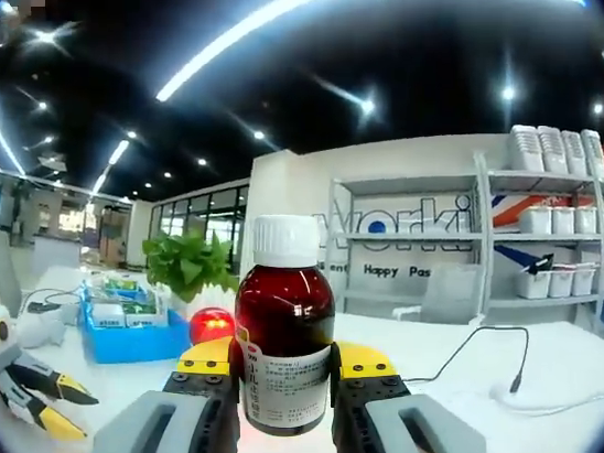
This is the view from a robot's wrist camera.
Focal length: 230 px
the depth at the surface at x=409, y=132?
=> 265.2 centimeters
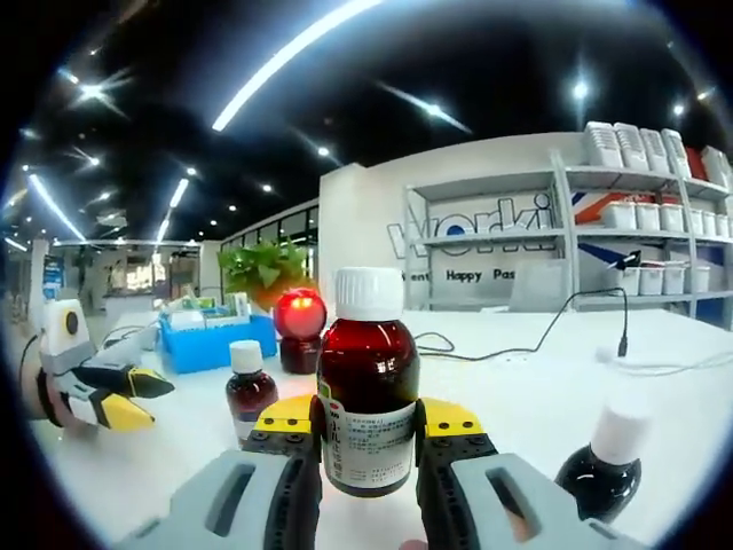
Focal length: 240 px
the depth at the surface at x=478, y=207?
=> 242.0 centimeters
